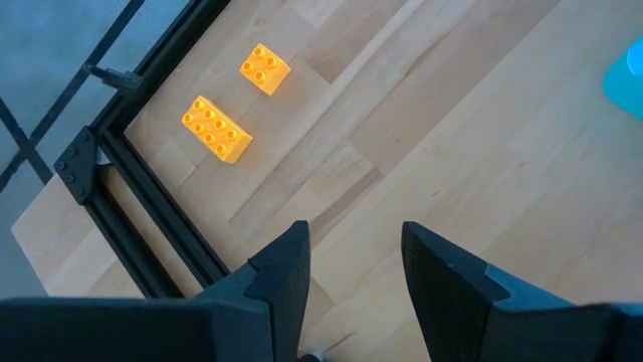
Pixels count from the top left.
Depth of point 332,107 from the viewer? Roughly is fine. Say it as you would aloud.

Twenty-nine centimetres

Distance, point 605,59 to point 294,135? Roughly is fine. Say it as you would aloud.

Twenty-five centimetres

how far point 414,59 from point 277,112
Roughly is fine. Say it as you would aloud.

Thirteen centimetres

How much distance separates the camera from point 277,112? Roughly is fine. Say it as you would aloud.

Thirty-one centimetres

